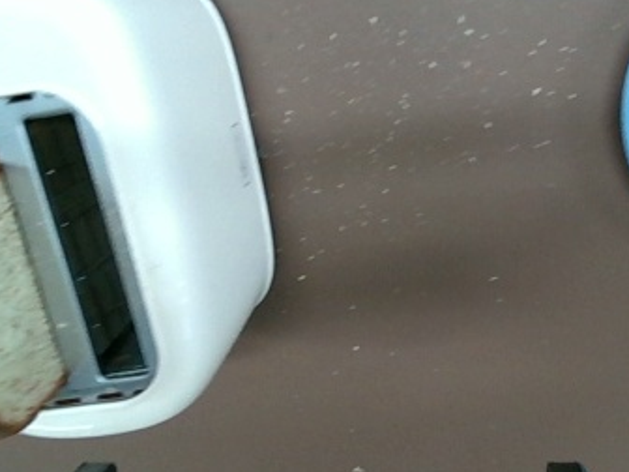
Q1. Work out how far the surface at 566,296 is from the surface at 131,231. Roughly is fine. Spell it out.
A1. thirty centimetres

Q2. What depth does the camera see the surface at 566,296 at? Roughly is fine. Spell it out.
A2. forty-eight centimetres

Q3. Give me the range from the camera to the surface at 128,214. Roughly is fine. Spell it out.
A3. thirty-three centimetres

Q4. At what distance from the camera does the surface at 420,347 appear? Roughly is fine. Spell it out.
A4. fifty-one centimetres

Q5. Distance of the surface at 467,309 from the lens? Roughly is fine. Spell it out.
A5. forty-nine centimetres

